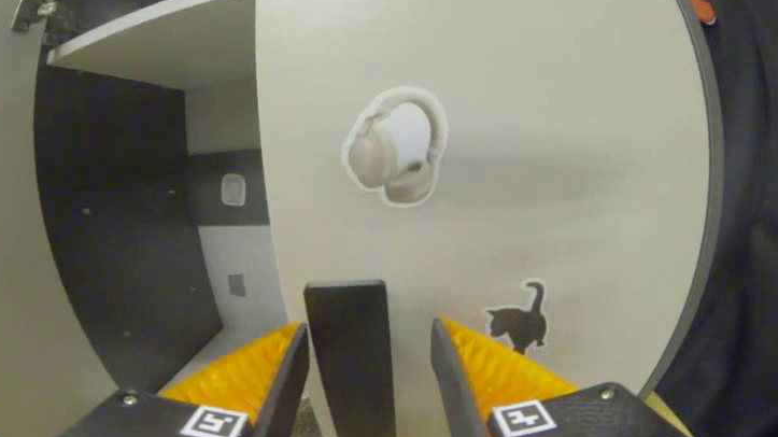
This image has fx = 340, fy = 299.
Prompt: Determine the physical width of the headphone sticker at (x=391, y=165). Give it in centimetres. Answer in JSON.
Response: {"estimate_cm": 4.4}

